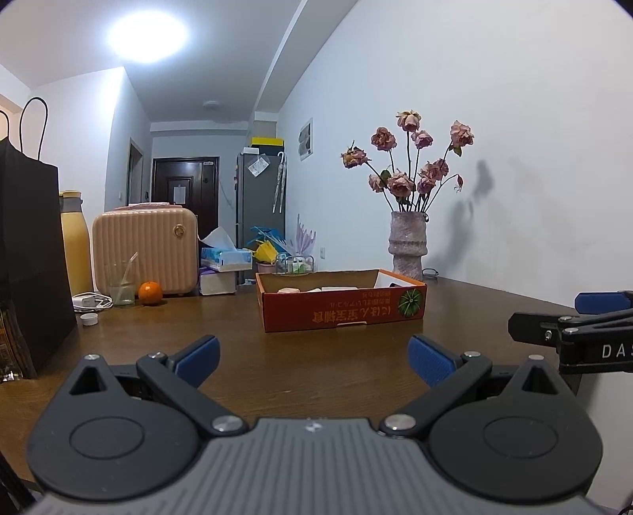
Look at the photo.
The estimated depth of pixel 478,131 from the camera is 0.85 m.
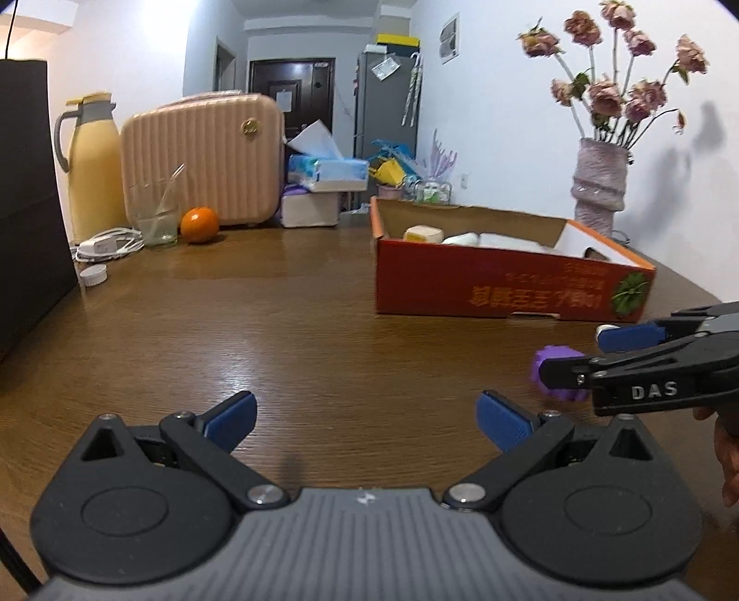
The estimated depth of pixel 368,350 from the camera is 0.26 m.
